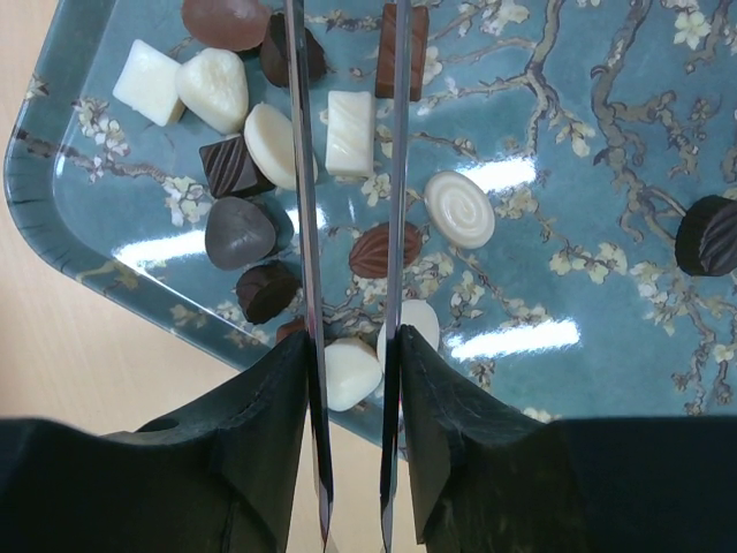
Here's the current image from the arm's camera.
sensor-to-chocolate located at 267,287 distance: 8in
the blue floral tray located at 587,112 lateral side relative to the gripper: Right
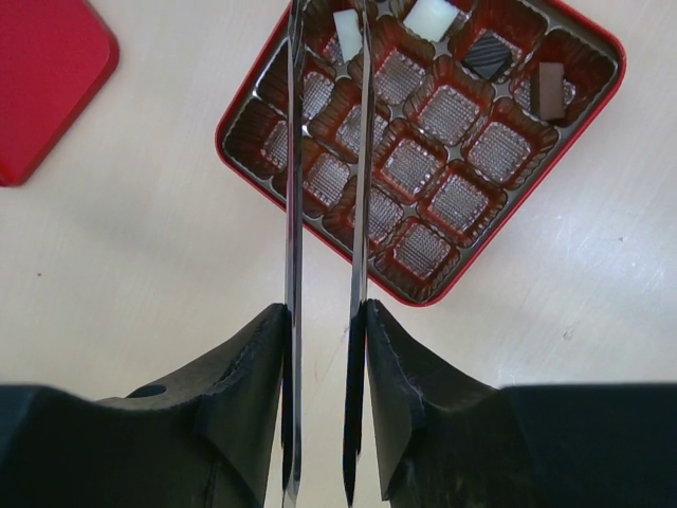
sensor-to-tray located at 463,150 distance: 11in
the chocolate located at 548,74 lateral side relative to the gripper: Right
